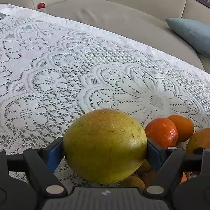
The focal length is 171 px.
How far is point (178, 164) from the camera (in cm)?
7.9
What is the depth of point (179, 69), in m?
0.443
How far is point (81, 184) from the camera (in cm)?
15.2
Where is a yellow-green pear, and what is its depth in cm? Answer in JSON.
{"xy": [104, 146], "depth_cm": 10.9}
